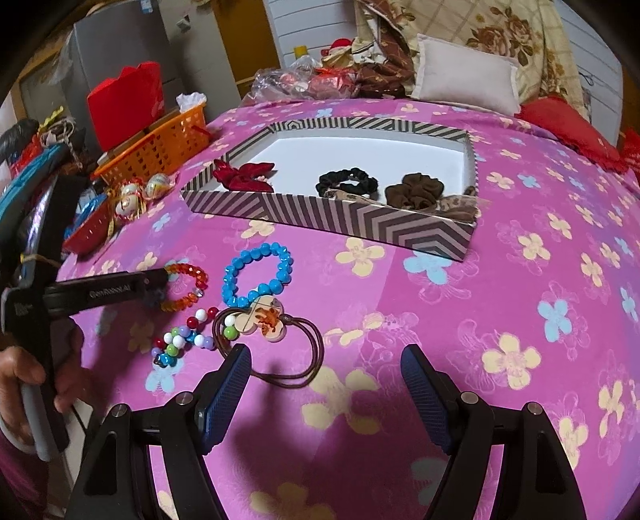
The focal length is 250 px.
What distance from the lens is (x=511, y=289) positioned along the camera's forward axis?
14.5cm

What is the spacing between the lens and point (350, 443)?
0.364 ft

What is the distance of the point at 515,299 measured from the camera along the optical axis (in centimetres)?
13.9

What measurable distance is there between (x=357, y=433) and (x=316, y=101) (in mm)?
865

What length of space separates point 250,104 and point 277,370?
110.2cm

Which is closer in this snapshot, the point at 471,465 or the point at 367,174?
the point at 471,465

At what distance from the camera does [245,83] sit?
1.029m

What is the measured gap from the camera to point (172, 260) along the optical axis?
0.777 feet

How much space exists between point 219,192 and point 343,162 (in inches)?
6.32

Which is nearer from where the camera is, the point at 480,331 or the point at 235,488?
the point at 235,488

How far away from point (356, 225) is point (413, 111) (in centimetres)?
44.2

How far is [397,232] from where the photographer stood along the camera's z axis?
0.175 m

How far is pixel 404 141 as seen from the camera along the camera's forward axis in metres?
0.305

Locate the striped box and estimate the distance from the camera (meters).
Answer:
(328,212), 0.190 meters

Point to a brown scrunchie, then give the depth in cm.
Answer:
(416,192), 17.2 cm

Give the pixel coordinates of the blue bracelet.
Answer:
(258, 275)

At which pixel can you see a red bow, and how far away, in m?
(244, 176), 0.262 m

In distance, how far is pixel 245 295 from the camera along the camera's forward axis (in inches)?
7.34

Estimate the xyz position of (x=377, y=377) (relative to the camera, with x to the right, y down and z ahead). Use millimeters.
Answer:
(31, 53, 131)

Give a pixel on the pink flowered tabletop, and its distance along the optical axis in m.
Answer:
[459,304], 0.148 m

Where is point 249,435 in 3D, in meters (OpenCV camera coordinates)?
(-0.042, 0.088, 0.120)

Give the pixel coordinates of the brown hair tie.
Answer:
(276, 339)

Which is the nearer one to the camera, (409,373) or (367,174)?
(409,373)
